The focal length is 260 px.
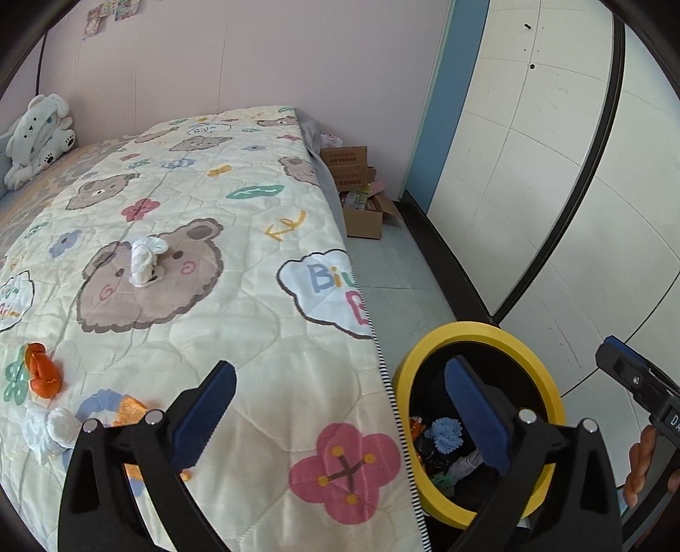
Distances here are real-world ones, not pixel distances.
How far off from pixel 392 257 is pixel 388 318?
432 millimetres

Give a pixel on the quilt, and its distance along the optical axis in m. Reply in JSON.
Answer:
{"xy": [238, 297], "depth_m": 0.261}

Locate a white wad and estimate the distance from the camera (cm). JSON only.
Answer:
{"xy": [145, 259], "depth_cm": 22.3}

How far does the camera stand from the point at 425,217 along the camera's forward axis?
138.3 centimetres

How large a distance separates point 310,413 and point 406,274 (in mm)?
1165

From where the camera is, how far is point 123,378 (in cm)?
16.6

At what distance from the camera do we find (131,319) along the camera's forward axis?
0.694 ft

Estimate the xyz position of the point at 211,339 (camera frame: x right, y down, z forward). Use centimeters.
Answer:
(-11.9, 4.7, 21.8)

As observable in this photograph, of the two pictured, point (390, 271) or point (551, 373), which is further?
point (390, 271)

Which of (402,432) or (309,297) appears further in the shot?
(309,297)

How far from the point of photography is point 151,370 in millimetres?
180

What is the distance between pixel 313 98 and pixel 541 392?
5.233ft

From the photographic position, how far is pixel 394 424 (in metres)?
0.199

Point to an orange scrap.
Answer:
(41,376)

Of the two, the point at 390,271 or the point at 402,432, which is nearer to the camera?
the point at 402,432

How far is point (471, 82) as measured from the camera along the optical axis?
0.811m

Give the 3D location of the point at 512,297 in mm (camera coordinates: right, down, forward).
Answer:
(601, 29, 766)

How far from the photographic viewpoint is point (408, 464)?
17.9cm

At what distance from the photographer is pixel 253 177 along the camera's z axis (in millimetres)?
489

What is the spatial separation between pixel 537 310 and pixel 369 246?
36.44 inches
